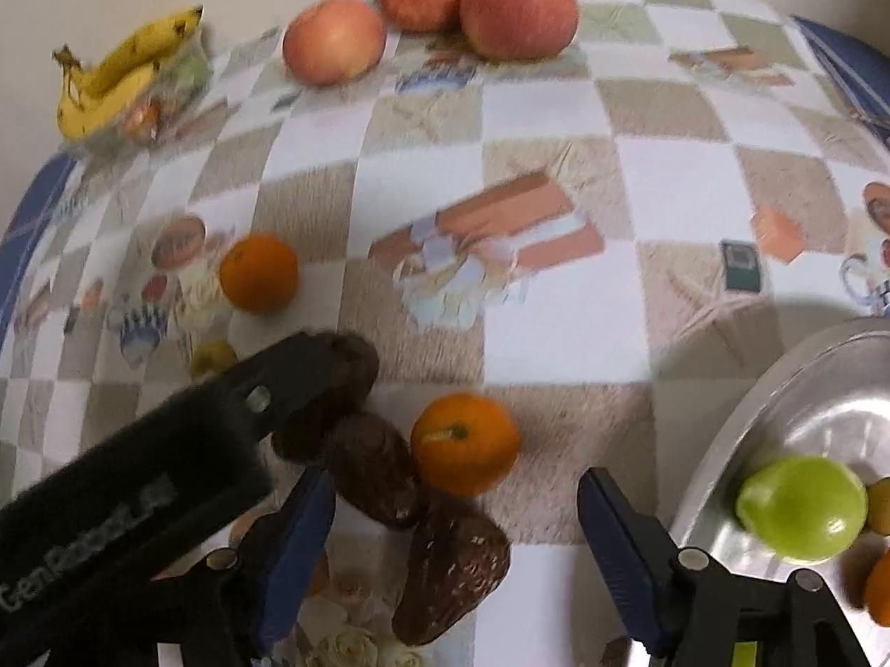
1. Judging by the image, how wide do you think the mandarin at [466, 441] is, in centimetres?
3.6
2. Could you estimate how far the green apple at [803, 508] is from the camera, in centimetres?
10.2
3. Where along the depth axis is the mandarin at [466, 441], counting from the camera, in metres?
0.136
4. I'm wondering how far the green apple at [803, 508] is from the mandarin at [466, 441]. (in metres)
0.120
